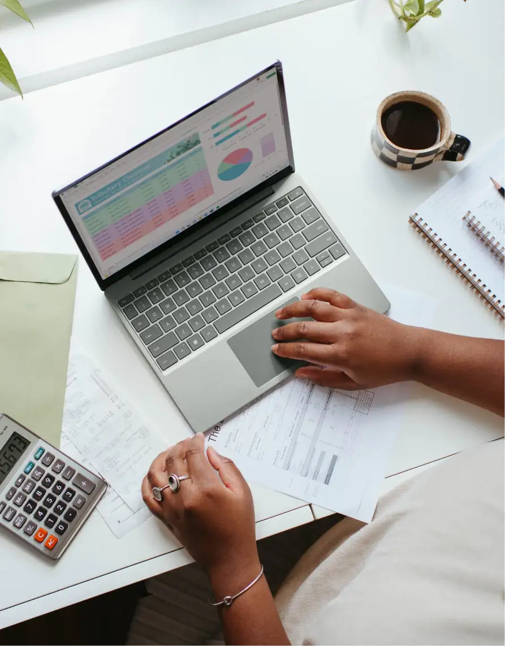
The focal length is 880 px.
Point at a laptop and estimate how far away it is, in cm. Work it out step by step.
Position in the image: (213, 245)
Edges: (210, 426), (213, 100)
Size in the image = √((213 − 210)² + (426 − 100)²) = 326 px
True size ≈ 37.0 cm
Depth = focal length × true size ÷ size in the image = 880 × 37.0 ÷ 326 = 99.9 cm
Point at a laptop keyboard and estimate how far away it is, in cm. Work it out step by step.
Position in the image: (230, 278)
Edges: (139, 335), (323, 220)
Size in the image = √((323 − 139)² + (335 − 220)²) = 217 px
True size ≈ 25.1 cm
Depth = focal length × true size ÷ size in the image = 880 × 25.1 ÷ 217 = 101.8 cm
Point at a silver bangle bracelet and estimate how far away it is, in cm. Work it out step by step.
Position in the image: (232, 599)
Edges: (214, 606), (262, 574)
Size in the image = √((262 − 214)² + (606 − 574)²) = 58 px
True size ≈ 6.1 cm
Depth = focal length × true size ÷ size in the image = 880 × 6.1 ÷ 58 = 92.6 cm
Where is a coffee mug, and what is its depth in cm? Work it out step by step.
Position in the image: (415, 132)
Edges: (376, 119), (468, 149)
Size in the image = √((468 − 376)² + (149 − 119)²) = 97 px
True size ≈ 11.7 cm
Depth = focal length × true size ÷ size in the image = 880 × 11.7 ÷ 97 = 106.1 cm
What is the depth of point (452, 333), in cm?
102.3
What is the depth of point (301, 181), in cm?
105.6
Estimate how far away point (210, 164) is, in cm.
96.4
